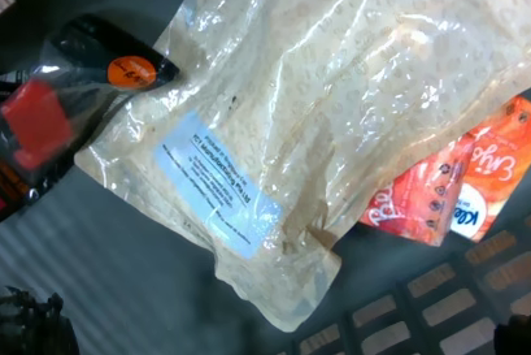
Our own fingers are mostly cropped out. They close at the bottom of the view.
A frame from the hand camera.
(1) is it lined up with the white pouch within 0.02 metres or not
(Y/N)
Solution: N.
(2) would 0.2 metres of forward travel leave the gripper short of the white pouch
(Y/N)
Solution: N.
